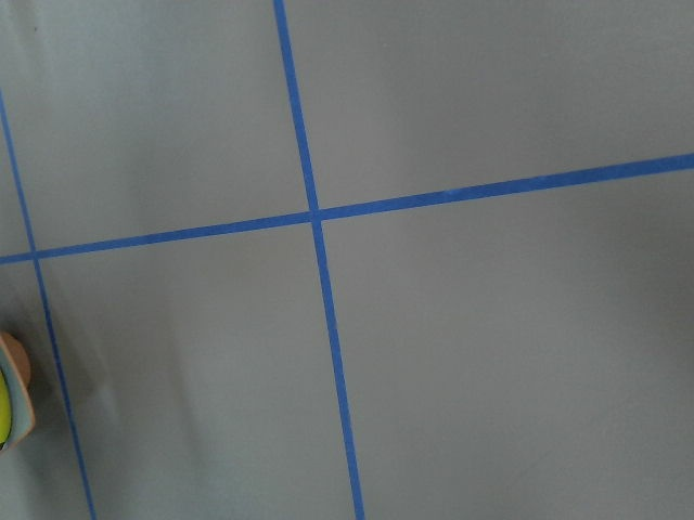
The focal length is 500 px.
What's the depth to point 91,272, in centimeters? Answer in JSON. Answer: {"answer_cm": 57.4}
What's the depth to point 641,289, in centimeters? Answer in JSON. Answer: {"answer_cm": 35.3}
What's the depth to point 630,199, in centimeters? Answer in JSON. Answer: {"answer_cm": 34.7}
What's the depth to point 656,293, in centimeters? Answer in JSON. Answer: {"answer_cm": 34.9}
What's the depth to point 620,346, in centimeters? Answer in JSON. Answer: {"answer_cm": 36.4}
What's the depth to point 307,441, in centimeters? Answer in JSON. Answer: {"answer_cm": 49.0}
